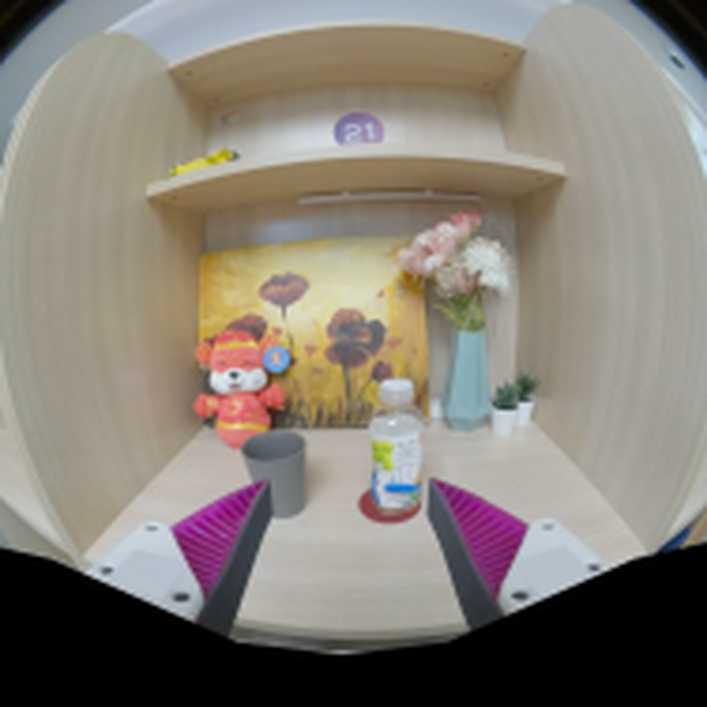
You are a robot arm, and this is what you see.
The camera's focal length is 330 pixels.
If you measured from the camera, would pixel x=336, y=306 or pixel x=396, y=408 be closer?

pixel x=396, y=408

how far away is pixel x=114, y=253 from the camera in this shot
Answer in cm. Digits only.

39.6

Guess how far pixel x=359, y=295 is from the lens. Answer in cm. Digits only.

66.7

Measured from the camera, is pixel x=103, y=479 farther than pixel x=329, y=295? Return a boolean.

False

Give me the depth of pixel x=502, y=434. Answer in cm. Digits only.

60.2

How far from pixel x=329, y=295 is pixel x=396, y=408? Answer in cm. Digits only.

35.9

